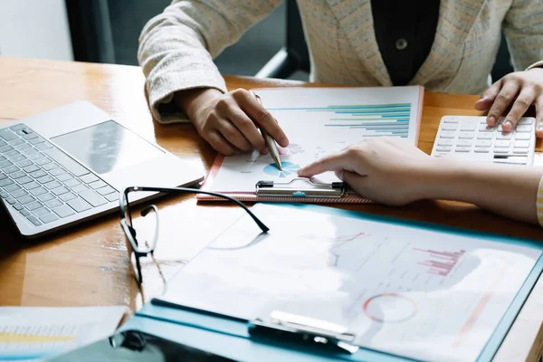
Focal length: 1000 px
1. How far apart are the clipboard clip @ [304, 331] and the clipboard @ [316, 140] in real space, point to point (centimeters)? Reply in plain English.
The real-world distance between the clipboard clip @ [304, 331] and the clipboard @ [316, 140] is approximately 39.5 centimeters.
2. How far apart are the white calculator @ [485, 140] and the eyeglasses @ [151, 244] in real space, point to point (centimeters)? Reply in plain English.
The real-world distance between the white calculator @ [485, 140] and the eyeglasses @ [151, 244] is approximately 43.8 centimeters.
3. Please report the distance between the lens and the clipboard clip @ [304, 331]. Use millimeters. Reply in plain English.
The z-distance from the camera to the clipboard clip @ [304, 331] is 900 millimeters.
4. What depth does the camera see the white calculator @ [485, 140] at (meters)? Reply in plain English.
Seen from the camera, the white calculator @ [485, 140] lies at a depth of 1.220 meters.
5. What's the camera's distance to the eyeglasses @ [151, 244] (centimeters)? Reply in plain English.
The distance from the camera to the eyeglasses @ [151, 244] is 105.5 centimeters.
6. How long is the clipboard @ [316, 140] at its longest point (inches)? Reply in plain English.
The overall length of the clipboard @ [316, 140] works out to 12.5 inches.
